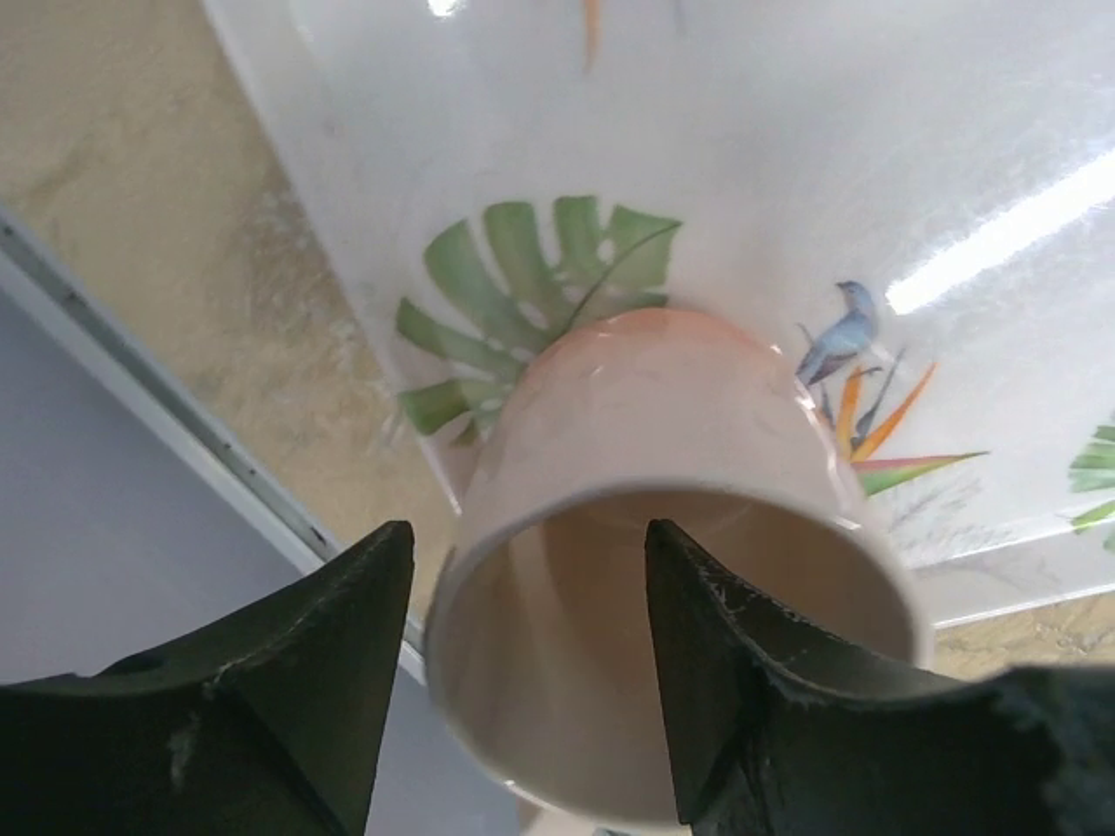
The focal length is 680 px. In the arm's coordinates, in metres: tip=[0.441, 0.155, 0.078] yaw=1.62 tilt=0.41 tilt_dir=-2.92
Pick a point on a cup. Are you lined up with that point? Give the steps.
Cup: pixel (655, 413)
Going straight down, the gripper lands at: (550, 430)
Offset right in the image ≈ 0.025 m
Offset up in the image ≈ 0.035 m
Image right, in the arm's axes = (cos(yaw), sin(yaw)) = (cos(1.62), sin(1.62)) = (-0.049, 0.999)
Image up, in the arm's axes = (-sin(yaw), cos(yaw)) = (-0.999, -0.049)
Move = offset right × image right + offset up × image up = 0.025 × (-0.049, 0.999) + 0.035 × (-0.999, -0.049) = (-0.036, 0.023) m
Target = tip + move = (0.441, 0.155) + (-0.036, 0.023) = (0.405, 0.178) m
Length of the move = √((-0.036)² + 0.023²) = 0.043 m
Lined up (within 0.02 m)? 0.043 ≥ 0.02, so no
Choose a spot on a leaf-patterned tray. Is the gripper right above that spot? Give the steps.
Leaf-patterned tray: pixel (877, 187)
Going straight down, the gripper lands at: (550, 430)
Offset right in the image ≈ 0.079 m
Offset up in the image ≈ 0.069 m
Image right, in the arm's axes = (cos(yaw), sin(yaw)) = (cos(1.62), sin(1.62)) = (-0.049, 0.999)
Image up, in the arm's axes = (-sin(yaw), cos(yaw)) = (-0.999, -0.049)
Move = offset right × image right + offset up × image up = 0.079 × (-0.049, 0.999) + 0.069 × (-0.999, -0.049) = (-0.073, 0.076) m
Target = tip + move = (0.441, 0.155) + (-0.073, 0.076) = (0.368, 0.231) m
Length of the move = √((-0.073)² + 0.076²) = 0.105 m
Lined up (within 0.02 m)? 0.105 ≥ 0.02, so no
